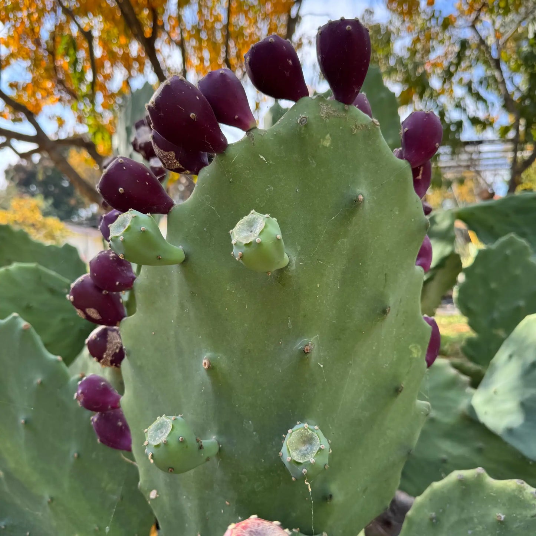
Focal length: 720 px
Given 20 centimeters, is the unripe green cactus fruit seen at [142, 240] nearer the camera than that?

No

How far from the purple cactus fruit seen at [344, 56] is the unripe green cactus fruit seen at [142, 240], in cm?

About 20.2 centimeters.

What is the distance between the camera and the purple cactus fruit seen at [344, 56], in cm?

52.9 centimeters from the camera.

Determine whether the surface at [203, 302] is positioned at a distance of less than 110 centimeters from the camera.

Yes

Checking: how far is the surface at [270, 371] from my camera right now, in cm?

The camera is 52.9 centimeters from the surface at [270, 371].

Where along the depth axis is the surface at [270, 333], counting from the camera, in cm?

Its depth is about 52.5 centimeters.

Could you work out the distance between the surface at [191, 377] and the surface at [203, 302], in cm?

roughly 6.2 centimeters

